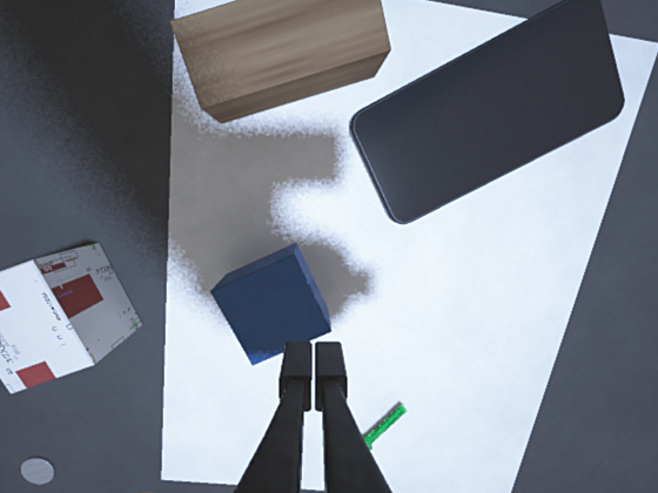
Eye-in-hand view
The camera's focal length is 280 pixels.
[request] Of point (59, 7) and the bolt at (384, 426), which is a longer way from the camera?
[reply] The bolt at (384, 426).
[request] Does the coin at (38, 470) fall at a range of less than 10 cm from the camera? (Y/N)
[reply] N.
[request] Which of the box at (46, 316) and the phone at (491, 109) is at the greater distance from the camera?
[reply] The phone.
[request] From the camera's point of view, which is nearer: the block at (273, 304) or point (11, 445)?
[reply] The block at (273, 304).
